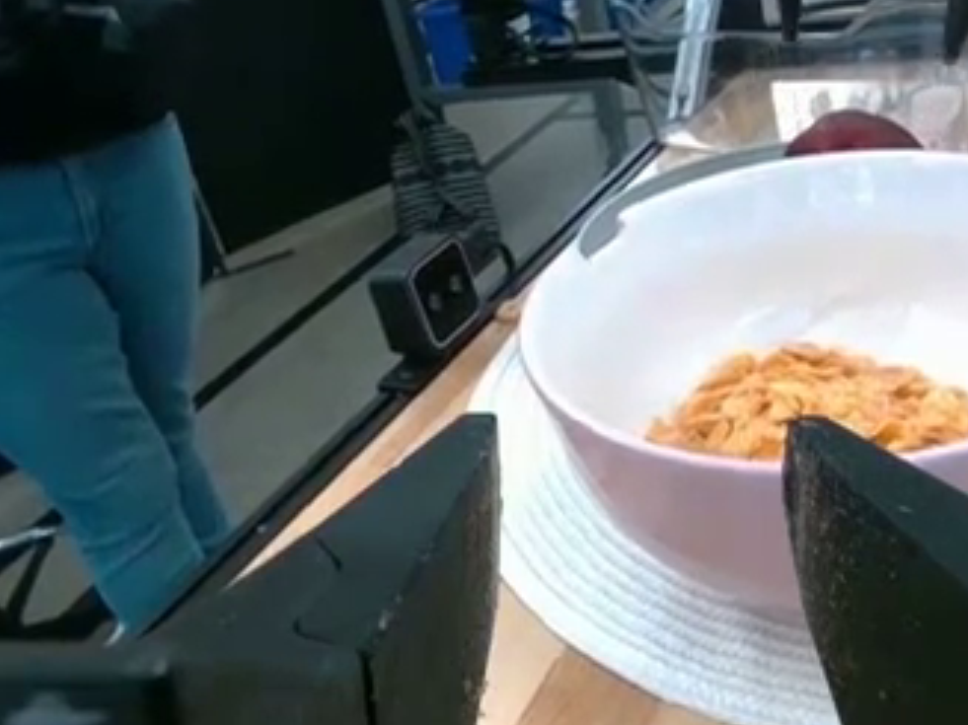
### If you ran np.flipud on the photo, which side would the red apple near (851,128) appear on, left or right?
right

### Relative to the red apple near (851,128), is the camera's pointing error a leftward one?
yes

